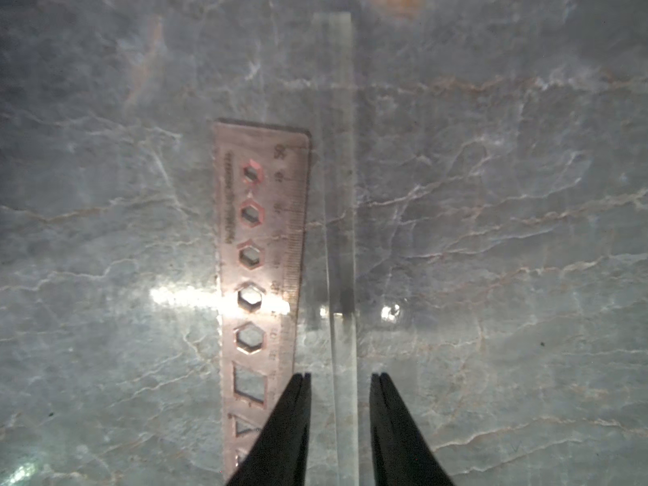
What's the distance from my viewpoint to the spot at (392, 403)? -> 7.9cm
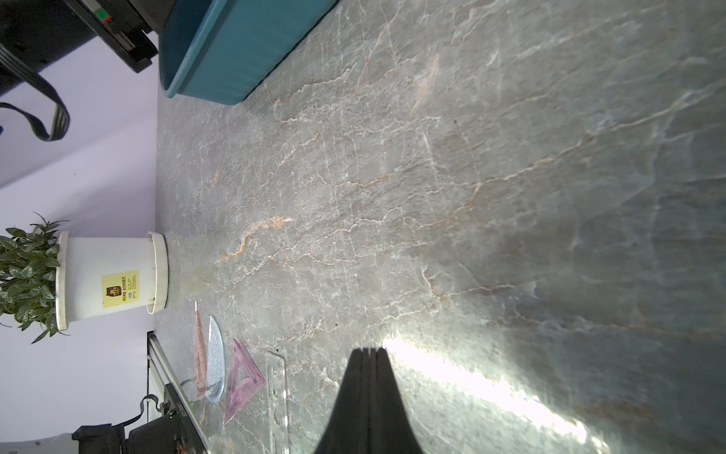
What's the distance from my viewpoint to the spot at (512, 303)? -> 11.1cm
